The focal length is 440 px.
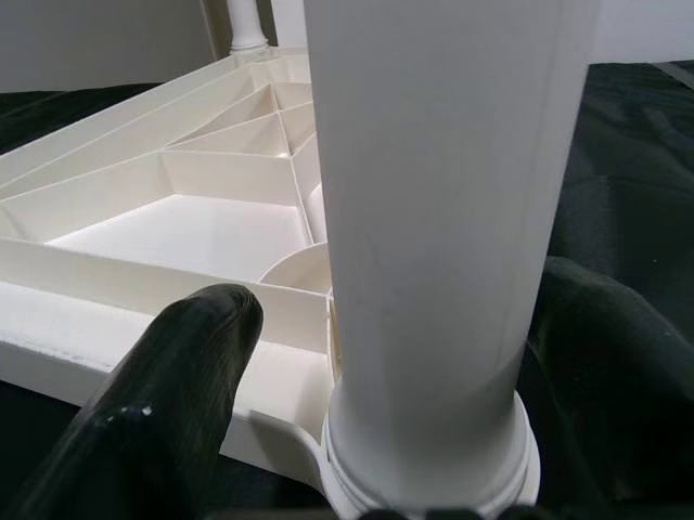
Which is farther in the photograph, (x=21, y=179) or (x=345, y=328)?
(x=21, y=179)

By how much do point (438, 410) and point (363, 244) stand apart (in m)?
0.033

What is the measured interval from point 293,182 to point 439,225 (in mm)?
212

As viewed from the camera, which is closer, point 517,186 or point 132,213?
point 517,186

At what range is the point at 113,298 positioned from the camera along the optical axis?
183 mm

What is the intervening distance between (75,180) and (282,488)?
8.33 inches

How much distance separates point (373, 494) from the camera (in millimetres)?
86

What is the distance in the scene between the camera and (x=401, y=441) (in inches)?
3.15

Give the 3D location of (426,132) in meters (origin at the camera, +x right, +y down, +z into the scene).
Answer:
(0.010, -0.016, 0.056)

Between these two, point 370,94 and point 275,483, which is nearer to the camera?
point 370,94

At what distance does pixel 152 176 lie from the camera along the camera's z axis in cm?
27.7

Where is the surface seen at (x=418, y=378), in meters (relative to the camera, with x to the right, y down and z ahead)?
(0.012, 0.021, 0.073)

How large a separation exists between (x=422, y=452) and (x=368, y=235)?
43mm

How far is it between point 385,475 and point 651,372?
0.162 feet

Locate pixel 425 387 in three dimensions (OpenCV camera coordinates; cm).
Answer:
(1.3, 2.2, 7.3)

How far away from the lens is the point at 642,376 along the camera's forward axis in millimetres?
61

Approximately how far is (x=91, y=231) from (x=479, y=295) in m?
0.249

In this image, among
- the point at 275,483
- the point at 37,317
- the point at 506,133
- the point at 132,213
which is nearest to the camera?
the point at 506,133

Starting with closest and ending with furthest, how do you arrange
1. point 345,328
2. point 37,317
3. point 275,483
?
point 345,328 < point 275,483 < point 37,317

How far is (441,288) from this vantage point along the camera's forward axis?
0.064 m

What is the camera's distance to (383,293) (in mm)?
68

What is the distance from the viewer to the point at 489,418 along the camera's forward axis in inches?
3.12

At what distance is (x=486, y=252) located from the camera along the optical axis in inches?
2.43
